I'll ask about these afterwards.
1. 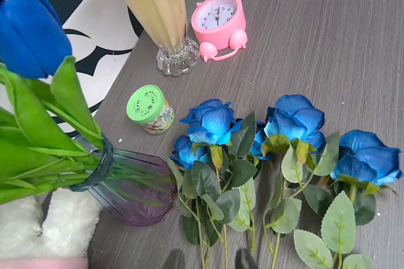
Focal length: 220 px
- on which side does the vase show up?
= left
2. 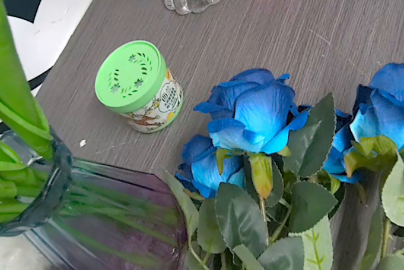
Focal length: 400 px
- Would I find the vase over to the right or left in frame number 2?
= left
